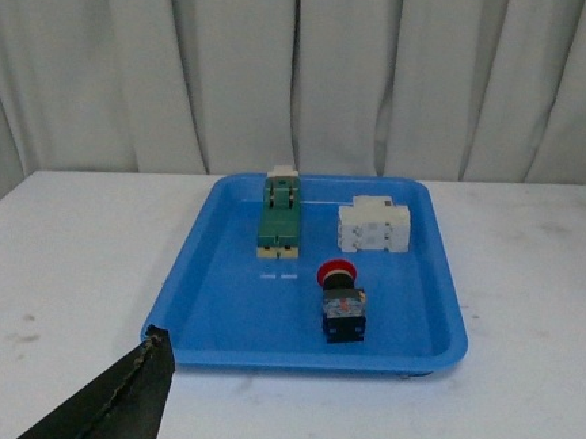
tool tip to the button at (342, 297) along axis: 30.2 cm
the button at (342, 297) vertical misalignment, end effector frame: down 21.9 cm
